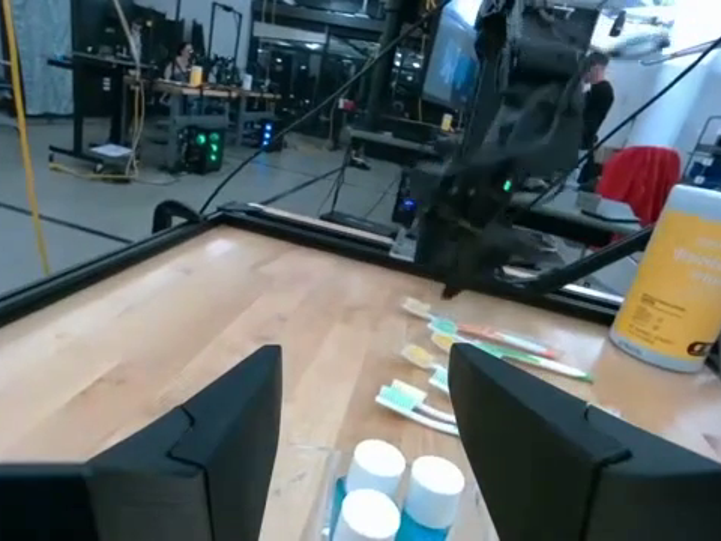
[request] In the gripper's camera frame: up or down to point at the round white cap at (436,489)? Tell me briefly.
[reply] In the picture, down.
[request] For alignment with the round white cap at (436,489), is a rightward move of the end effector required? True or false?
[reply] True
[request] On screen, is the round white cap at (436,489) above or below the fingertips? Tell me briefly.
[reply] In the image, the round white cap at (436,489) is below the fingertips.
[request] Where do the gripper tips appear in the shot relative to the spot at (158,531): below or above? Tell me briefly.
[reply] The gripper tips appear above the spot at (158,531) in the shot.
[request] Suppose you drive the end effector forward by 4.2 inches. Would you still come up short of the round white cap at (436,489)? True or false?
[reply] False
